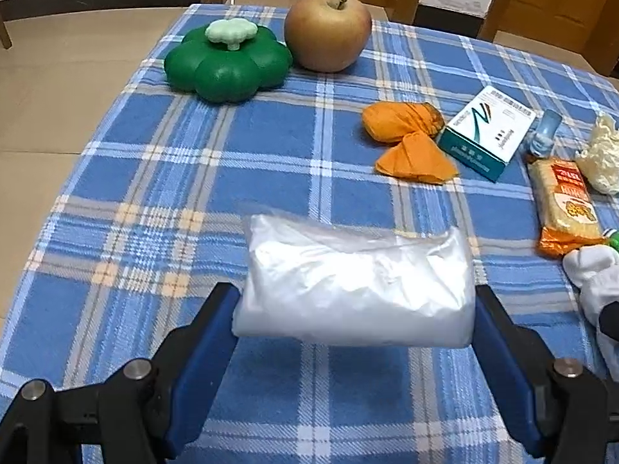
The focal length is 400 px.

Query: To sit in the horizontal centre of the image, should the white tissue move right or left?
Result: Left.
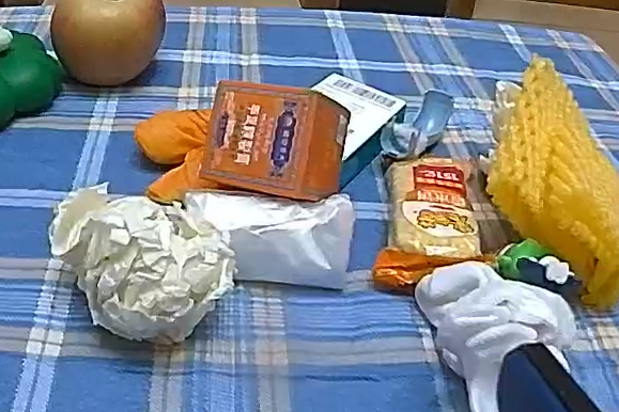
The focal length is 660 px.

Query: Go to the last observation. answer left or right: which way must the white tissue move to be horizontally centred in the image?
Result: Right.
